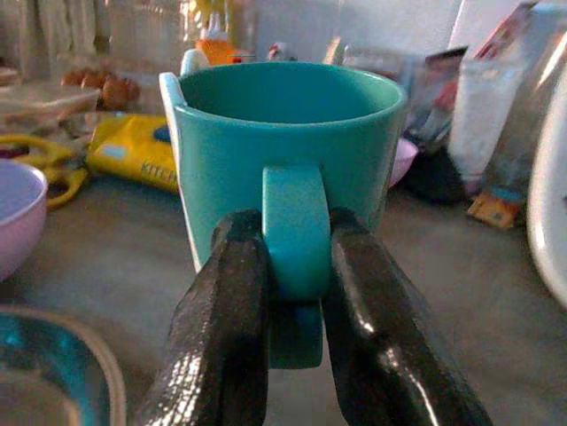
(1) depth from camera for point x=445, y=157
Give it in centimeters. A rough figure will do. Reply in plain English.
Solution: The z-distance from the camera to point x=445, y=157 is 43 cm.
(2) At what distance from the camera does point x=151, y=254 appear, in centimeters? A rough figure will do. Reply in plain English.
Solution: From the lens, point x=151, y=254 is about 28 cm away.
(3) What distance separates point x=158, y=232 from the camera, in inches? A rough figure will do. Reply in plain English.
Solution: The distance from the camera to point x=158, y=232 is 12 in.
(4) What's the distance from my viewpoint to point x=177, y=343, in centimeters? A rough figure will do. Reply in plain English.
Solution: Point x=177, y=343 appears at a camera distance of 6 cm.
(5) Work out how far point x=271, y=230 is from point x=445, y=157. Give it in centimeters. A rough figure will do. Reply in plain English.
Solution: The direct distance between point x=271, y=230 and point x=445, y=157 works out to 41 cm.
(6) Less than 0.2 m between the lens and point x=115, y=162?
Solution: no
